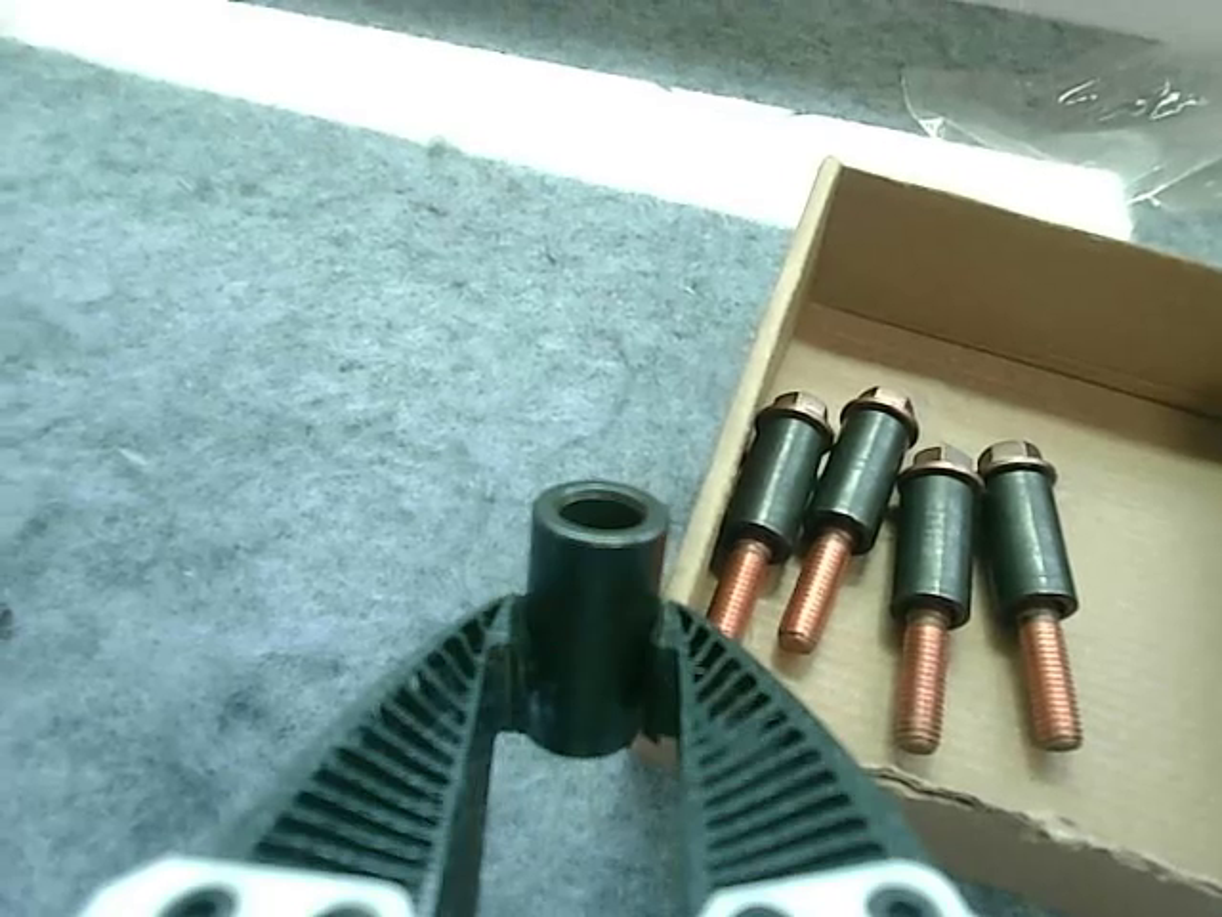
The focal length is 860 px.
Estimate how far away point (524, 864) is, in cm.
17.2
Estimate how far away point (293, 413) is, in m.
0.228
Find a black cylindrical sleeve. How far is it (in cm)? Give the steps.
Position in the image: (596, 575)
Edge pixels: (582, 757), (602, 481)
Size in pixels = sqrt((602 - 582)^2 + (757 - 481)^2) = 277 px
Physical size ≈ 3.9 cm
Distance = focal length * physical size / size in pixels = 860 * 3.9 / 277 = 12.1 cm
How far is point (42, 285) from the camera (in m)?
0.246
